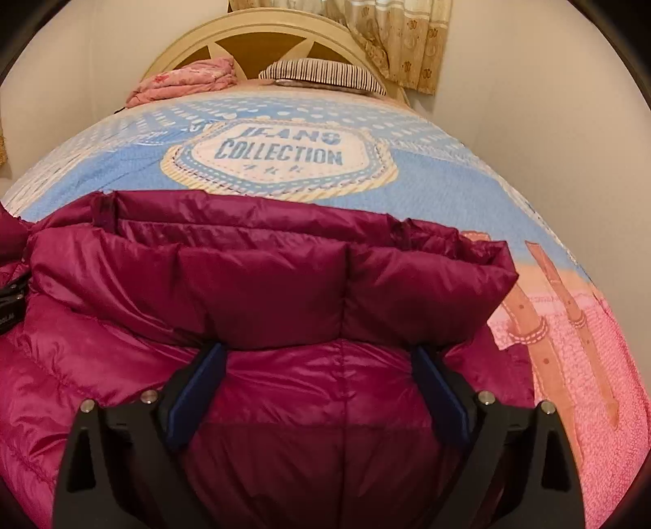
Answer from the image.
Work out how far the bedspread at (468, 183) is from the camera's viewpoint. (in centimetres) Roughly is fine.
Answer: 33 cm
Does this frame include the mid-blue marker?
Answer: No
Report the depth value at the surface at (477, 323). (in centimetres) Roughly is fine.
Answer: 10 cm
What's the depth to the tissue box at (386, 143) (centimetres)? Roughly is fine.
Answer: No tissue box in view
